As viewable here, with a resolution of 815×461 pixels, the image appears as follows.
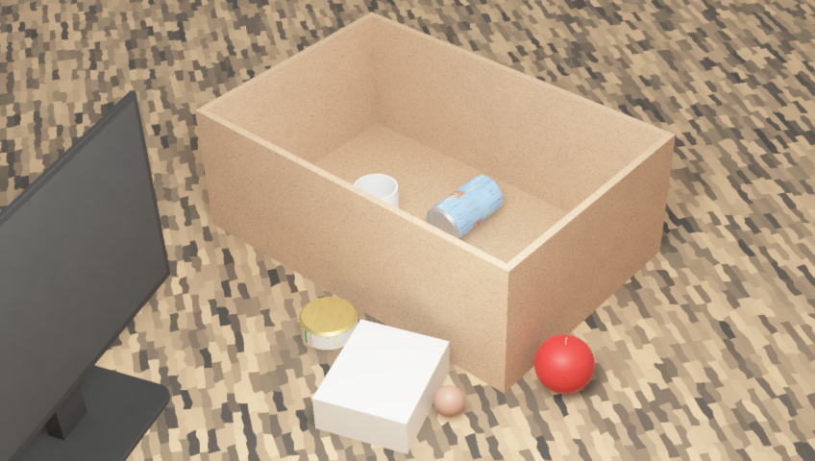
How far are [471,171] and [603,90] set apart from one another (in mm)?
363

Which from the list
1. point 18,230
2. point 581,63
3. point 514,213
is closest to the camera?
point 18,230

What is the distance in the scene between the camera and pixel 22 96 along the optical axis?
2322mm

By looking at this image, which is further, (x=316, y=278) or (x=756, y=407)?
(x=316, y=278)

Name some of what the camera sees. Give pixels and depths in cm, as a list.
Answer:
- box (382, 386): 161.4 cm
- can (466, 206): 191.2 cm

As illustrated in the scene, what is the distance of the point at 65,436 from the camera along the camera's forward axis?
5.313 feet

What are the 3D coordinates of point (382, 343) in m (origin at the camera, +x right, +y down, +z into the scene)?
(-0.035, 0.156, 1.679)

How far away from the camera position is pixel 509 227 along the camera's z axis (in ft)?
6.45

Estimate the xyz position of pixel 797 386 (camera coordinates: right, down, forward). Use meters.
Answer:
(0.536, 0.215, 1.676)

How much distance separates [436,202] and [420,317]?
343 mm

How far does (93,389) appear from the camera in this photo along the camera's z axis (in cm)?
169.1

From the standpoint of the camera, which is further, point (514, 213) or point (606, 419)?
point (514, 213)

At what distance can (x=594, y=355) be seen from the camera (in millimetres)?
1733

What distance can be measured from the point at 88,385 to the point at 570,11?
132.8 centimetres

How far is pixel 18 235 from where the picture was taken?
1.41 meters

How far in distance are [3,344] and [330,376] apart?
16.80 inches

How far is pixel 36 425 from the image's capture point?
5.018 feet

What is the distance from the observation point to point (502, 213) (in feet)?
6.54
